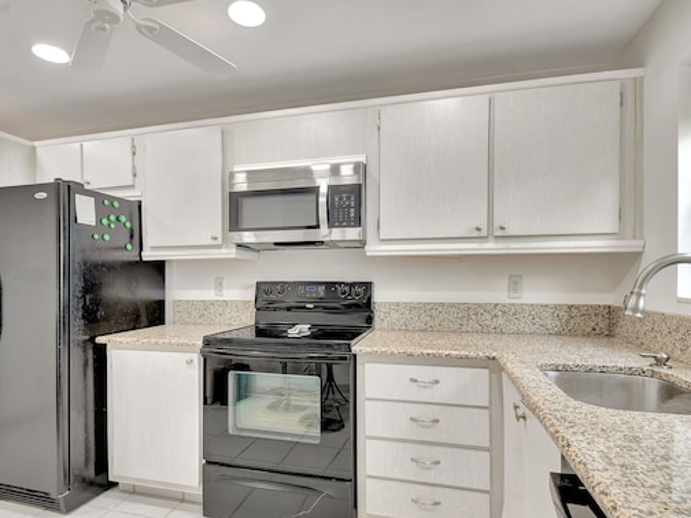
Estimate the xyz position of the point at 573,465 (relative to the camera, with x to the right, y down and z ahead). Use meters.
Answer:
(0.42, 0.38, 0.71)

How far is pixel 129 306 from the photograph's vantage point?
2.29m

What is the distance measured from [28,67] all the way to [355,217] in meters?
1.96

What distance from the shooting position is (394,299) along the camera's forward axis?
228cm

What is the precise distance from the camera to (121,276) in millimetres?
2235

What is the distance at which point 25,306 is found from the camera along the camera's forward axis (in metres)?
1.93

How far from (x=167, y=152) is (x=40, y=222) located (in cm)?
76

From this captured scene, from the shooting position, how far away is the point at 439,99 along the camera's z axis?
1956mm

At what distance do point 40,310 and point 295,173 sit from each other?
1475mm

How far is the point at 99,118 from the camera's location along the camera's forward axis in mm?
2734

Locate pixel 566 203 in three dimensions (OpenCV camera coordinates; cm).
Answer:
(102, -26, 182)

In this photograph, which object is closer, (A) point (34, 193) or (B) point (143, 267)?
(A) point (34, 193)

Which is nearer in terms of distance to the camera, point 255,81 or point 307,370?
point 307,370

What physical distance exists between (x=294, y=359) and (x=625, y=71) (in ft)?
6.49

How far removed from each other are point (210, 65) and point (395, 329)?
1.62 metres

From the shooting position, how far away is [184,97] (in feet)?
8.03

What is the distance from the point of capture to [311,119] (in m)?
2.11

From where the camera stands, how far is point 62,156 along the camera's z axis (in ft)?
8.15

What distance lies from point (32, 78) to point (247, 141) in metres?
1.29

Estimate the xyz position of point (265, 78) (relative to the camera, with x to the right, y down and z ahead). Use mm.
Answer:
(-464, -1037, 2221)
